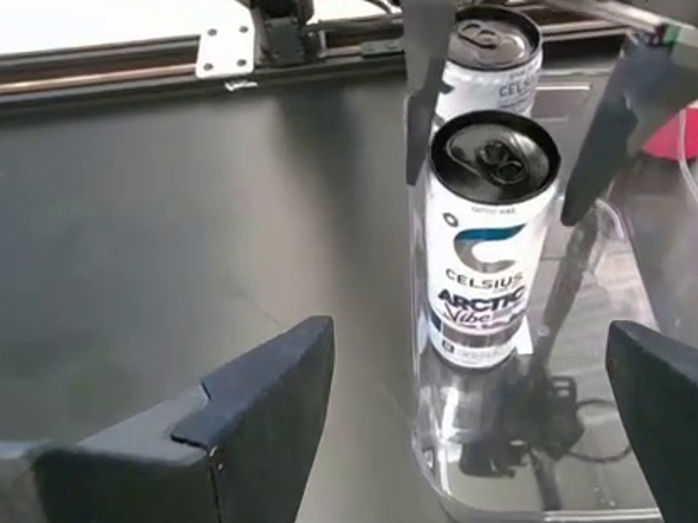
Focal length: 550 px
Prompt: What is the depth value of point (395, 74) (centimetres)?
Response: approximately 50.2 centimetres

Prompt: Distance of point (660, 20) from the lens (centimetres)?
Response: approximately 18.1 centimetres

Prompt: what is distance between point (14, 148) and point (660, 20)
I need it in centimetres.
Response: approximately 50.2 centimetres

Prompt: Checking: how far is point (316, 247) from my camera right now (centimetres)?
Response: approximately 40.1 centimetres

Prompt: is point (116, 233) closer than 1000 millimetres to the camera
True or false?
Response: true

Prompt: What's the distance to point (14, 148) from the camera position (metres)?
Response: approximately 0.495 metres

